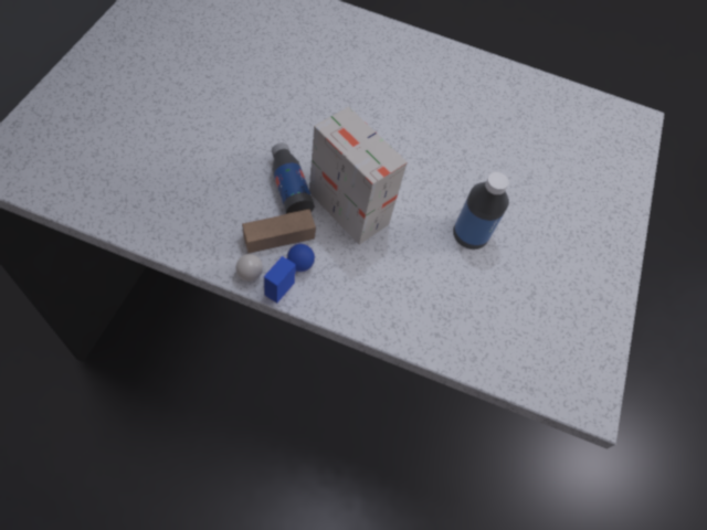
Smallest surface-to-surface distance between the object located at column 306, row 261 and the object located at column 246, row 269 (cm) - 3.6 cm
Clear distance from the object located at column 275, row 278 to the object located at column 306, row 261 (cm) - 1.0 cm
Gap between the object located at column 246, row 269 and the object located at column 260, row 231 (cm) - 1.5 cm
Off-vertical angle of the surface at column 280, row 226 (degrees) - 90°
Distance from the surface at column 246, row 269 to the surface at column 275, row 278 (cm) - 5.4 cm
